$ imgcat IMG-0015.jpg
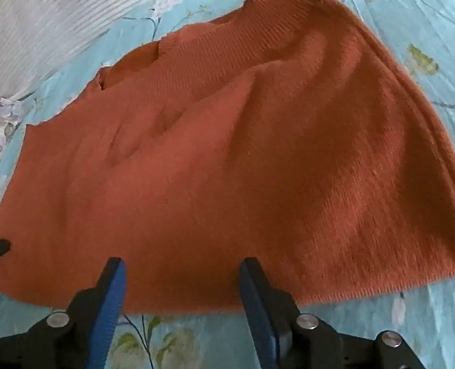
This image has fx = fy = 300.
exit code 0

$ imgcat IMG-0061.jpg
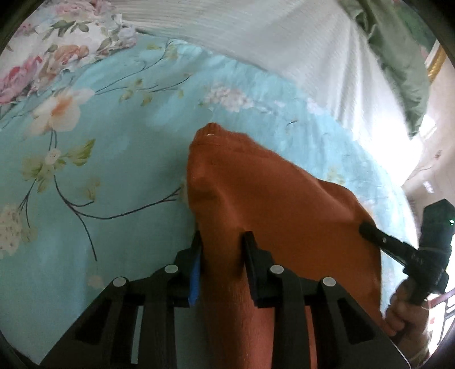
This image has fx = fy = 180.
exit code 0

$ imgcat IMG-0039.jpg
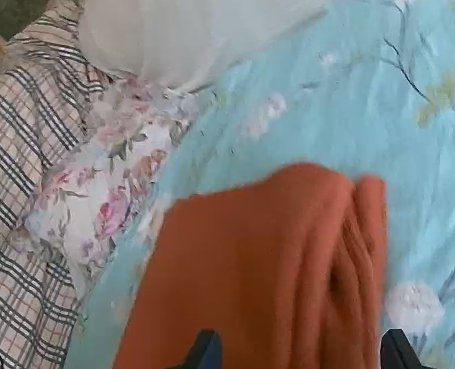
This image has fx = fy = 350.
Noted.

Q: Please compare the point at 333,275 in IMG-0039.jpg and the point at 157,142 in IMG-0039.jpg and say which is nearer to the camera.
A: the point at 333,275 in IMG-0039.jpg
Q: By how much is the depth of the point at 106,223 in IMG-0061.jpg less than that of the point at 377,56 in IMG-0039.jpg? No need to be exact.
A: 191 millimeters
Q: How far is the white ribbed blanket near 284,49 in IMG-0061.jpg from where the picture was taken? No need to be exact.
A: approximately 269 millimeters
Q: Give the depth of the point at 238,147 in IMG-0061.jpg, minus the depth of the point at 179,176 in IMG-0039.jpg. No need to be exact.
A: -395 millimeters
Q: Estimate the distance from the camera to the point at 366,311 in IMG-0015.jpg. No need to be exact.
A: approximately 102 millimeters
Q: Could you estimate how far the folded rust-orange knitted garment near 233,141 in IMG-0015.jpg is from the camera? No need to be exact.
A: approximately 179 millimeters
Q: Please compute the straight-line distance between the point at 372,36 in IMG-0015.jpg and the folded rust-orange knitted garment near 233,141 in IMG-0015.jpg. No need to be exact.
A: approximately 110 millimeters
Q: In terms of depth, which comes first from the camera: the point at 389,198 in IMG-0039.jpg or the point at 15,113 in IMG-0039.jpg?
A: the point at 389,198 in IMG-0039.jpg
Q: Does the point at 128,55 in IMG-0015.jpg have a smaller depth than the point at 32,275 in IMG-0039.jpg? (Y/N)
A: Y
